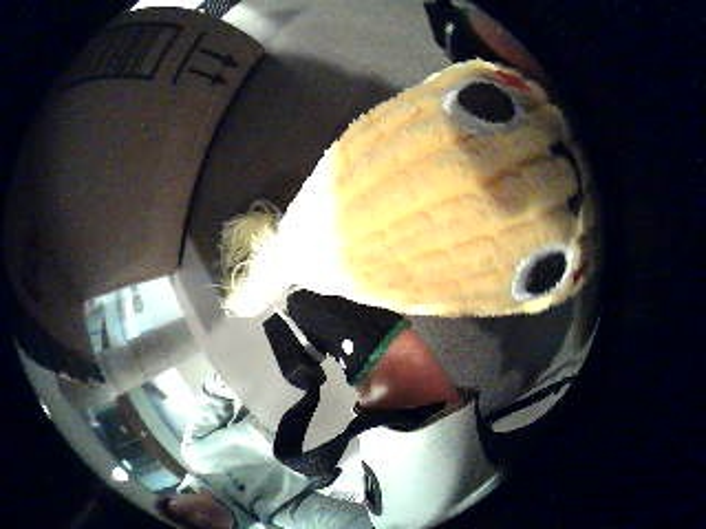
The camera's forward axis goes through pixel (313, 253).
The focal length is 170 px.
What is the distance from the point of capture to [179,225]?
16.9cm

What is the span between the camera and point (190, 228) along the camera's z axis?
170mm

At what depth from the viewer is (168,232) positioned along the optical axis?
16.1 cm
